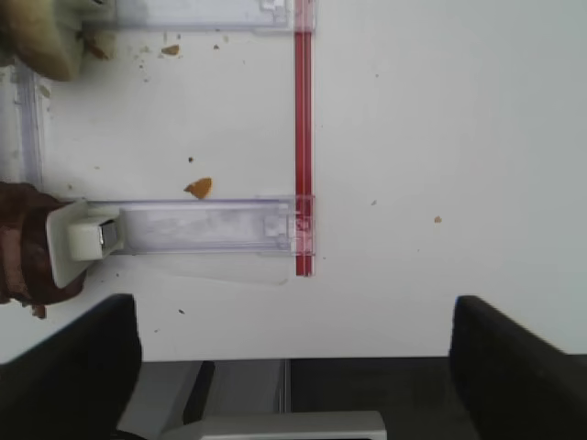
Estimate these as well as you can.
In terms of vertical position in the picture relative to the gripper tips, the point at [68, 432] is further down.
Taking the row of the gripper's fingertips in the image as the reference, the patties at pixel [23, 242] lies above it.
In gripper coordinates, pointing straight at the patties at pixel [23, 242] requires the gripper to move down.
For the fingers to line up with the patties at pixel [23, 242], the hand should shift 5.2 inches left.
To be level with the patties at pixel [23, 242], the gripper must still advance 3.9 inches.
